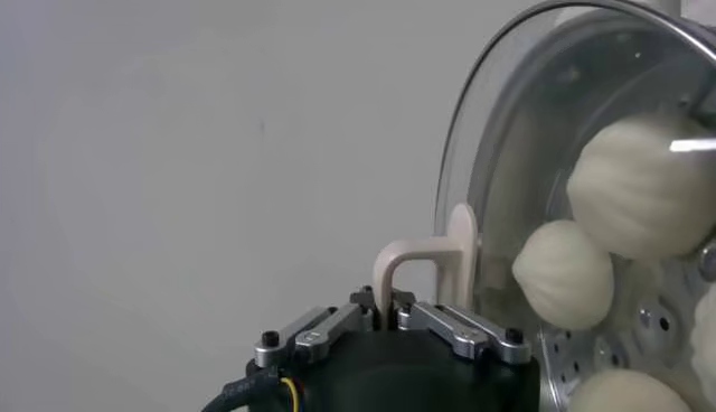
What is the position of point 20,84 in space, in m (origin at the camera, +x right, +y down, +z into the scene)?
(-0.467, -0.176, 0.507)

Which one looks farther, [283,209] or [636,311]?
[283,209]

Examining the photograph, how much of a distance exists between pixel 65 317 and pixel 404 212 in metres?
0.516

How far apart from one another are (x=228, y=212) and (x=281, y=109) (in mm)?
164

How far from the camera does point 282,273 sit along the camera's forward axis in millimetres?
530

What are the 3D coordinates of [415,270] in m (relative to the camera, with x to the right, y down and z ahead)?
(0.084, 0.085, 0.541)

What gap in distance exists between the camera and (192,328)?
534 mm

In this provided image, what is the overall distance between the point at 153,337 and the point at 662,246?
1.959 ft

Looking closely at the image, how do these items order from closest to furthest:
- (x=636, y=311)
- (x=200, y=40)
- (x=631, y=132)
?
(x=631, y=132), (x=636, y=311), (x=200, y=40)

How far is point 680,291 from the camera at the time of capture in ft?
0.659

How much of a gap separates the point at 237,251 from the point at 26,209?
30.7 centimetres

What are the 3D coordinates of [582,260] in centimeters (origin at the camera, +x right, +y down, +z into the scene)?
(15.3, 3.3, 25.0)

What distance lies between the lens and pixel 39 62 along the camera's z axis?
1.660 ft

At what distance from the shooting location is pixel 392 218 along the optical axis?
52.9cm

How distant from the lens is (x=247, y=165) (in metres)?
0.522

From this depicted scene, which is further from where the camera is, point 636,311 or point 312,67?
point 312,67

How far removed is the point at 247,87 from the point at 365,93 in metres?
0.165

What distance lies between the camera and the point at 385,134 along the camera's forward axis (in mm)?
522

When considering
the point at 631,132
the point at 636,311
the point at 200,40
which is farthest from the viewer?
the point at 200,40

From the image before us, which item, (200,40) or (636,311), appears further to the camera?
(200,40)

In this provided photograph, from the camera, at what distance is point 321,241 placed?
1.736 ft

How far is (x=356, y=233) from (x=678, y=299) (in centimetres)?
37.4

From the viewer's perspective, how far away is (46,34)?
50.4 centimetres
